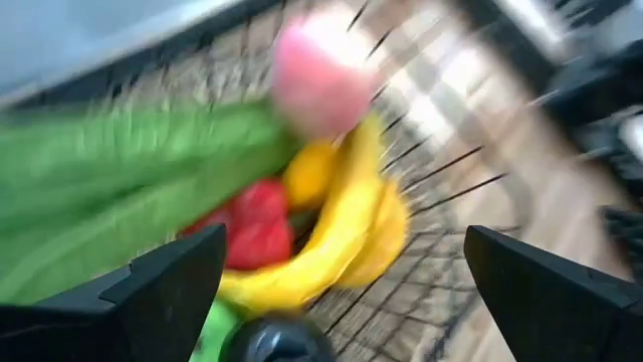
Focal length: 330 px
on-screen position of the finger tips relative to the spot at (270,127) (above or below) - below
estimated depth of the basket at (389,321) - 29.7 centimeters
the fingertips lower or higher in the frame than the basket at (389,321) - higher
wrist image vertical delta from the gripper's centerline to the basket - 16.5 centimeters down
